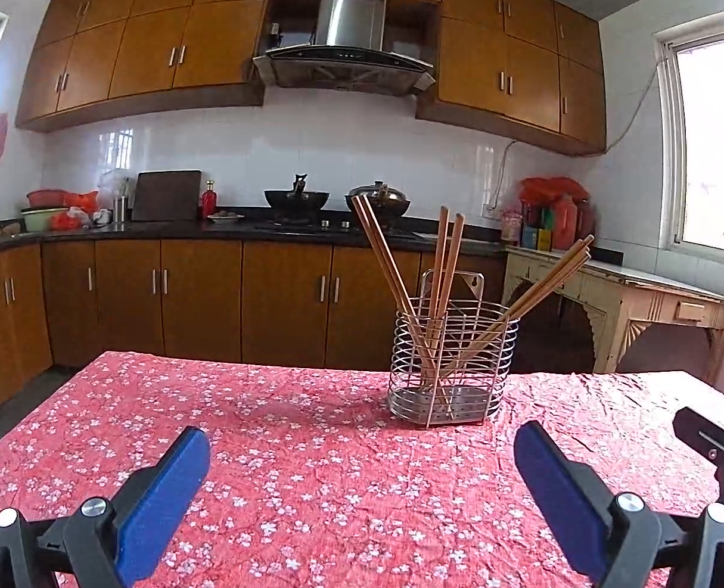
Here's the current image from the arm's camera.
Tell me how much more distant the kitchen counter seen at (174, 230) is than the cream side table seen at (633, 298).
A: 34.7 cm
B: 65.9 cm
B: 65.9 cm

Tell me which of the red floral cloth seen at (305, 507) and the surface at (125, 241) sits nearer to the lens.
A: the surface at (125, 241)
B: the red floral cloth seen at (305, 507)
B: the red floral cloth seen at (305, 507)

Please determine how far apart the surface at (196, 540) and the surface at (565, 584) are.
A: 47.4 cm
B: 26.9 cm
B: 26.9 cm

